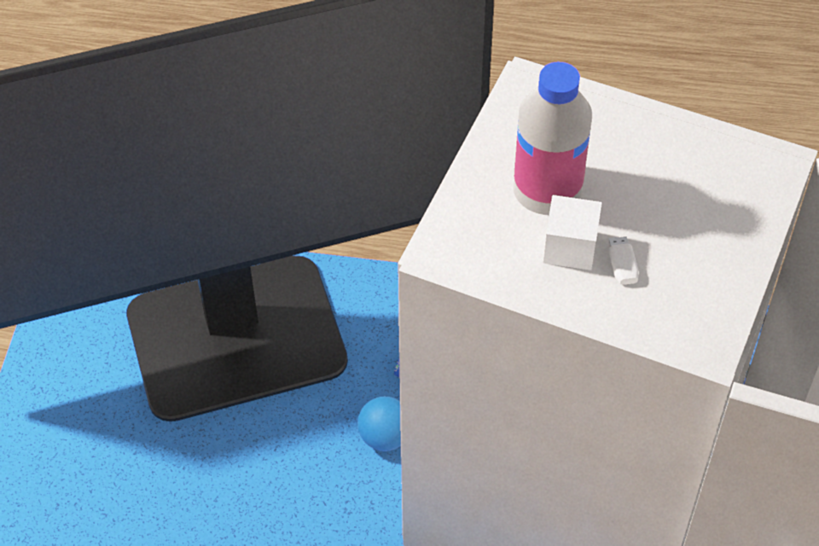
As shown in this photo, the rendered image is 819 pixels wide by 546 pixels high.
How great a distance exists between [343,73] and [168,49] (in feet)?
0.57

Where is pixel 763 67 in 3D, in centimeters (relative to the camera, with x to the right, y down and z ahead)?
(64.1, -37.1, 285.6)

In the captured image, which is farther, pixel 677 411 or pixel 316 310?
pixel 316 310

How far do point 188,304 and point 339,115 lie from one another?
367mm

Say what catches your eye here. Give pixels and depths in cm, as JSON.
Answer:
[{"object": "monitor", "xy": [230, 180], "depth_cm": 152.0}, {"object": "plug", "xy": [623, 260], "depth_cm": 120.2}]

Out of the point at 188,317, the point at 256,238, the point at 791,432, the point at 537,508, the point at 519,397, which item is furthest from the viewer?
the point at 188,317

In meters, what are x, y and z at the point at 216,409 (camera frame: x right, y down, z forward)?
(-0.206, 0.145, 1.682)

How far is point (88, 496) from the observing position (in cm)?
162.7

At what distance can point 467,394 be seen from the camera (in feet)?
4.30

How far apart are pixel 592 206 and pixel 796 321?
0.902 feet

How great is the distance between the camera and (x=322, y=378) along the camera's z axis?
1.70m

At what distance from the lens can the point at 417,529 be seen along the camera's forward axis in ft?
5.09

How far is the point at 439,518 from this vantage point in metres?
1.51

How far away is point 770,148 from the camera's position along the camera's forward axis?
128.0 cm

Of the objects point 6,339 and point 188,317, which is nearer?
point 188,317

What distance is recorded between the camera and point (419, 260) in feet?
3.99

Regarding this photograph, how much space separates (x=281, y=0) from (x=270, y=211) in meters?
1.46

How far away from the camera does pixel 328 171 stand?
61.19 inches
